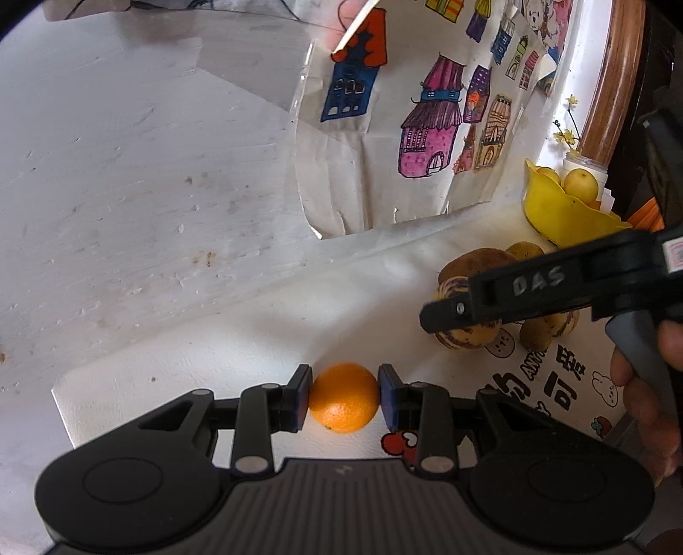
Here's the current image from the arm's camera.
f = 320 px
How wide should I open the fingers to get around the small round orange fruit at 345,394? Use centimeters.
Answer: 3.1 centimetres.
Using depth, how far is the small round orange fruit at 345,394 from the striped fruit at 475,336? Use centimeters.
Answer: 9.8 centimetres.
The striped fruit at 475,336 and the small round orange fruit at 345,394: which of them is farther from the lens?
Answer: The striped fruit.
